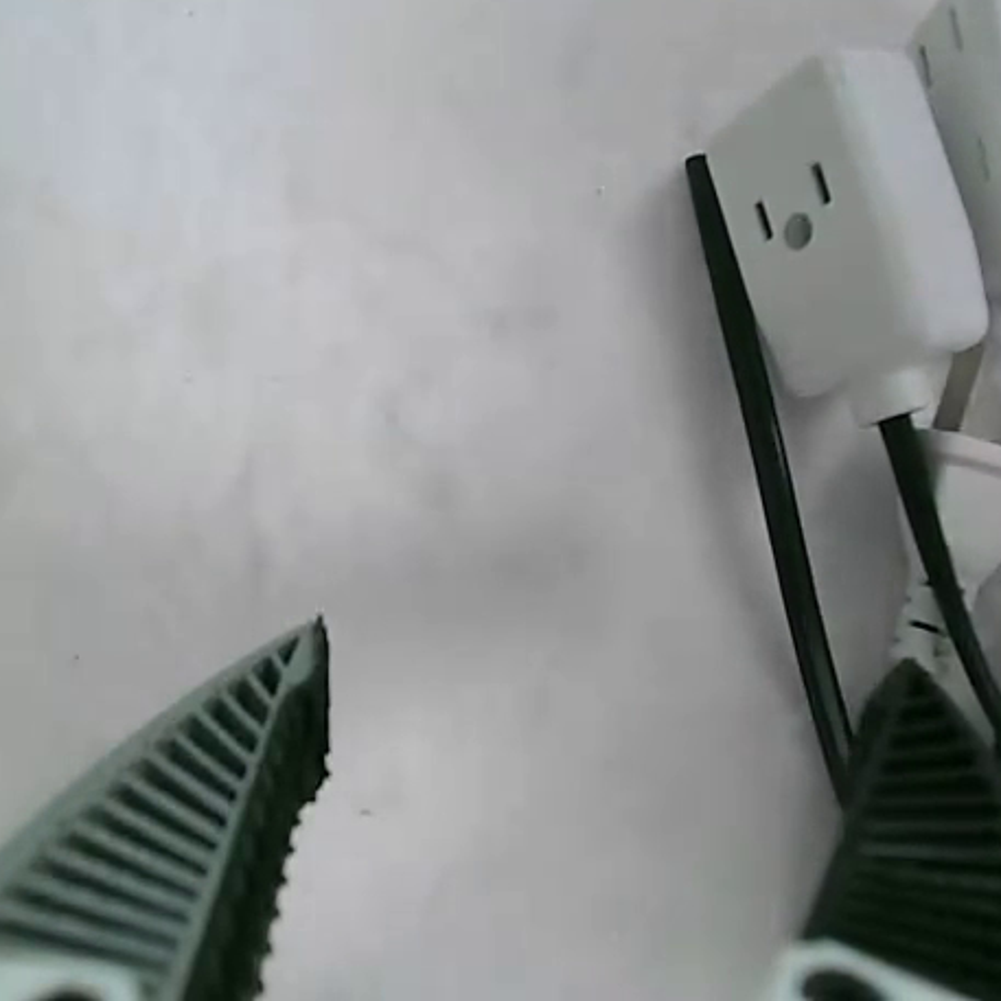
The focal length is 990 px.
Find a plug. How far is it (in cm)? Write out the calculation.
Pixel: (831, 174)
Opposite edges: (795, 70), (909, 411)
Apparent size = sqrt((909 - 795)^2 + (411 - 70)^2) = 360 px
Actual size: about 5.1 cm
Distance from the camera = focal length * actual size / apparent size = 990 * 5.1 / 360 = 14.0 cm
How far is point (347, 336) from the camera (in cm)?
16.1
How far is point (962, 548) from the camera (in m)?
0.144
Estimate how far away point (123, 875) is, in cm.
8.4
